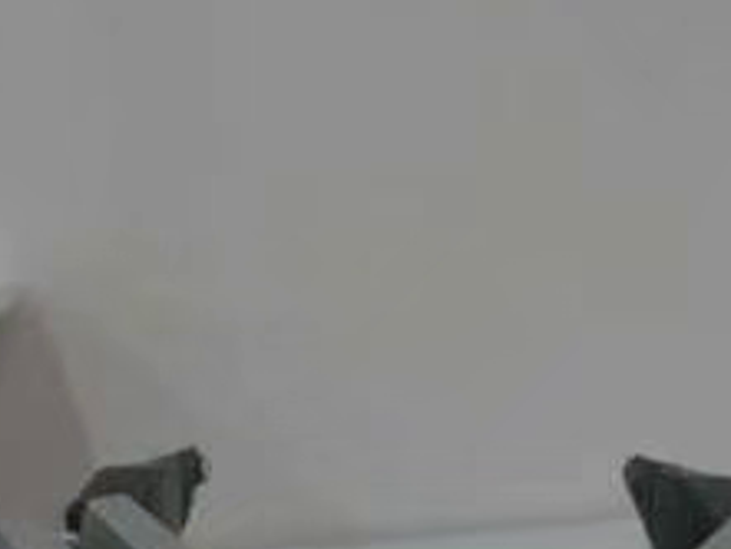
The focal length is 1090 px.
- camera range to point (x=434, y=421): 709 mm
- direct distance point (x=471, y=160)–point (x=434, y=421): 171 mm
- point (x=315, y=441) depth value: 721 mm
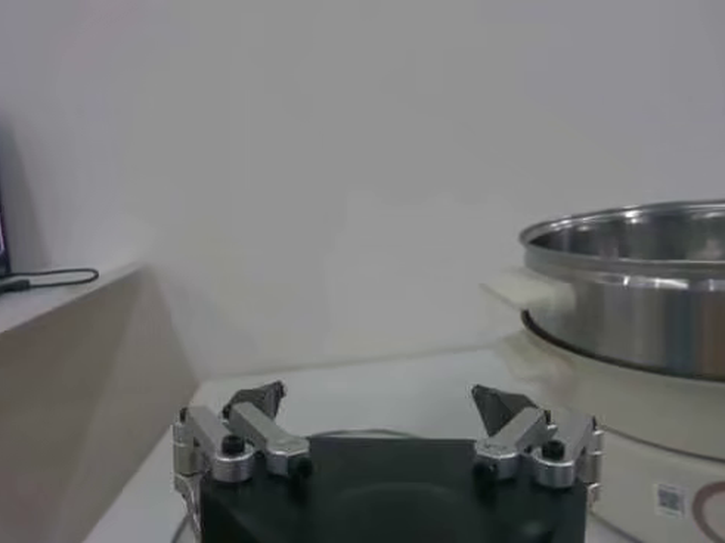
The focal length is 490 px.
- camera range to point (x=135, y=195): 707 mm
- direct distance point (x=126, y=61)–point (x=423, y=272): 513 mm
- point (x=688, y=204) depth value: 497 mm
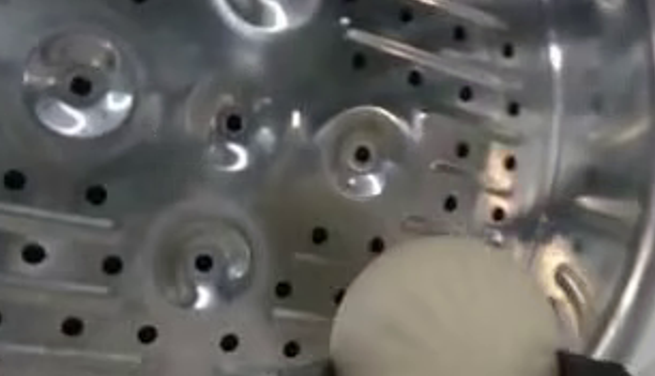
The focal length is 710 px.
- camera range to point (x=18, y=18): 238 mm
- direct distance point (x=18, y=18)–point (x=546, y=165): 204 mm
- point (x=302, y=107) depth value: 270 mm
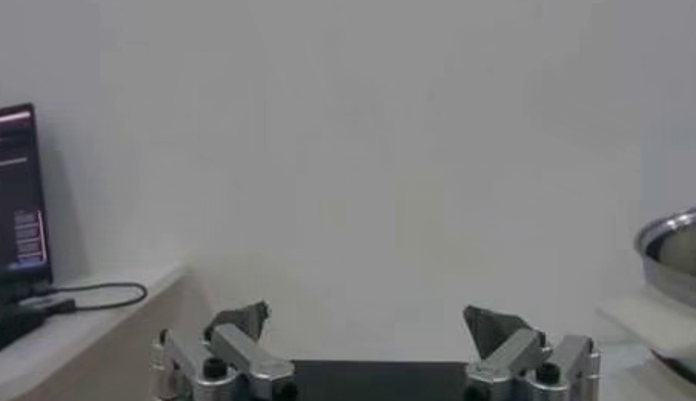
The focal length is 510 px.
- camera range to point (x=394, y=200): 671 mm
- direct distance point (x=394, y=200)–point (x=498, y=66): 216 mm
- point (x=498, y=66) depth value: 635 mm
